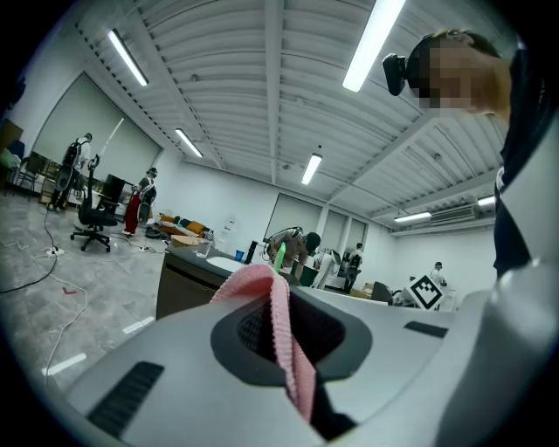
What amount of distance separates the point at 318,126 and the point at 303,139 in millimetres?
430

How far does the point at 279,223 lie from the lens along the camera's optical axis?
4.233 m

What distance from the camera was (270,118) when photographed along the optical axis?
5.636ft

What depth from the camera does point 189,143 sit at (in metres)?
2.583

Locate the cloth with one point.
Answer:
[280,325]

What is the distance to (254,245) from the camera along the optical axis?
3.246 ft

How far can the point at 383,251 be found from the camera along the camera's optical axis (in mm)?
4072

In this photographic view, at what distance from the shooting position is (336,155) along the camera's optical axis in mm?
2328

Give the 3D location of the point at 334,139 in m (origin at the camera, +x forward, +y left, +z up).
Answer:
(1.961, -0.892, 1.447)

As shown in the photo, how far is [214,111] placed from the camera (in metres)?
1.924

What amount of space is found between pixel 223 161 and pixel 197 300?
14.565ft

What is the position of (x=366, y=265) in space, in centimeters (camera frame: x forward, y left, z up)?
(397.5, -288.9, -146.3)

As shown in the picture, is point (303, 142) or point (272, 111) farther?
point (303, 142)

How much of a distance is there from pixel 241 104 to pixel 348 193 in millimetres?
3346

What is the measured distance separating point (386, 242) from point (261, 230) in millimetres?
4540

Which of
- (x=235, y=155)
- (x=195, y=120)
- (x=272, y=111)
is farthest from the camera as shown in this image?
(x=235, y=155)

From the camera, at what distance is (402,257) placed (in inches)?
141.18
